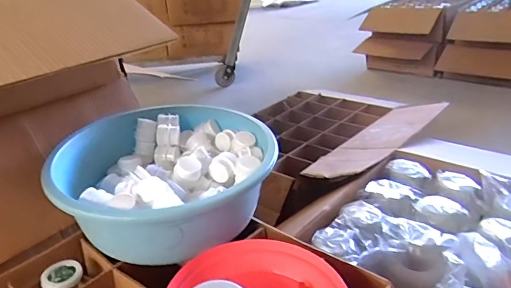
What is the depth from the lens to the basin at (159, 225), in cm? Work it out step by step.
Edges: (41, 170), (272, 169)
Real size parallel to the image plane ~ 40.0 cm
Apparent size = sqrt((272 - 41)**2 + (170 - 169)**2) = 231 px
Focal length ~ 420 px
Depth = focal length * real size / apparent size = 420 * 40.0 / 231 = 72.7 cm
